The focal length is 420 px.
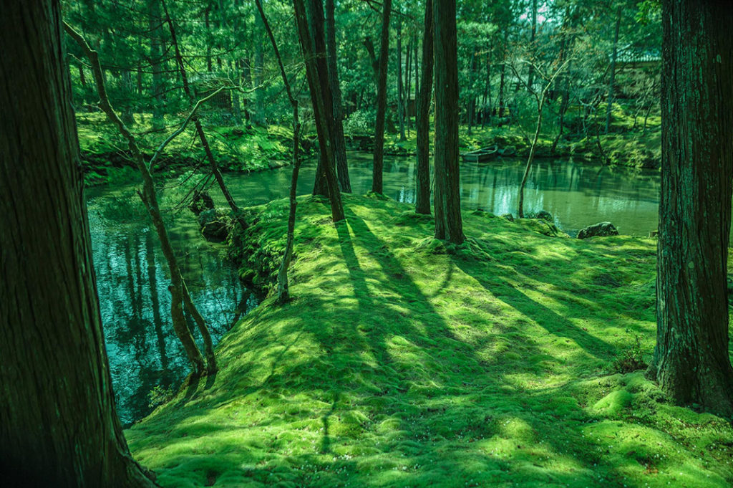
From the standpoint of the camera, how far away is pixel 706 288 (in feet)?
12.7

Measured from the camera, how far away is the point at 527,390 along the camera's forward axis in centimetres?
526

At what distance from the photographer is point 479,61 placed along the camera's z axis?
47.2 m

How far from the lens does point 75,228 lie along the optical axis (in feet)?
7.68

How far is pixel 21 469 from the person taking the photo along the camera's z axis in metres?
2.37

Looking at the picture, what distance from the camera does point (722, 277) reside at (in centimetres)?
388

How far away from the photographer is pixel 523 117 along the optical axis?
26.4 meters

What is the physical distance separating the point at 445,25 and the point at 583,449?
8386 mm

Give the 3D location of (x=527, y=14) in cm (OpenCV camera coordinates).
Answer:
(1737, -2465, 4525)

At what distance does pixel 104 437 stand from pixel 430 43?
12.7 meters

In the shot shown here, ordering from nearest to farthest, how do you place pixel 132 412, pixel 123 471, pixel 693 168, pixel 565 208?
1. pixel 123 471
2. pixel 693 168
3. pixel 132 412
4. pixel 565 208

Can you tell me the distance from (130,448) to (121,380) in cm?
364

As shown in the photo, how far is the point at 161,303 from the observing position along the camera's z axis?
34.8 feet

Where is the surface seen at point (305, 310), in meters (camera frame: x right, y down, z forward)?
(-1.10, 1.20, 7.55)

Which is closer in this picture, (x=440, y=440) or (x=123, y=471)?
(x=123, y=471)

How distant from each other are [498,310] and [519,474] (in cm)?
480

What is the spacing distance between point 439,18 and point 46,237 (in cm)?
887

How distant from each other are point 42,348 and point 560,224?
60.7 feet

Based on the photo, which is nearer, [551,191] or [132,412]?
[132,412]

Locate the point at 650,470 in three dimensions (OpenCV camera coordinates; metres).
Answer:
(2.17, 1.73, 3.22)

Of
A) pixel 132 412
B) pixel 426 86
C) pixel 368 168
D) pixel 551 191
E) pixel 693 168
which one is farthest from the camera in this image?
pixel 368 168

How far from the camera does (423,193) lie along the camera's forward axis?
13.0m

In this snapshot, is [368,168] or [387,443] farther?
[368,168]
